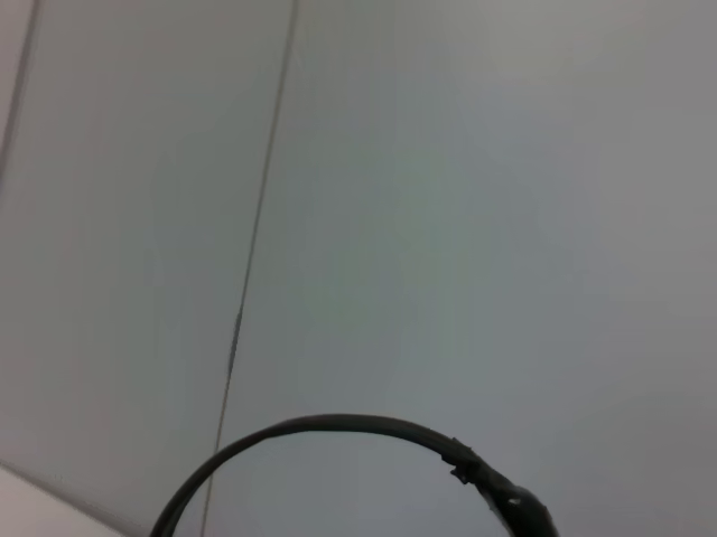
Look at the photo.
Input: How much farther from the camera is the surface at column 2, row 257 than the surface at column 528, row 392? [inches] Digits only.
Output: 13.3
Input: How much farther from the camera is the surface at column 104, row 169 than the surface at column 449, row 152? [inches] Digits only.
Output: 8.2
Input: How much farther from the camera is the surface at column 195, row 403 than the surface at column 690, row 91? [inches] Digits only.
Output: 7.4
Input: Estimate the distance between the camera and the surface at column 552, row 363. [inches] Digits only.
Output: 16.0
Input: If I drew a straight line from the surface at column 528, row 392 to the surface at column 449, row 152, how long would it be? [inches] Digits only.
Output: 6.6
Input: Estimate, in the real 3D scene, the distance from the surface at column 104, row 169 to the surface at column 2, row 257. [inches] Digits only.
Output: 7.3
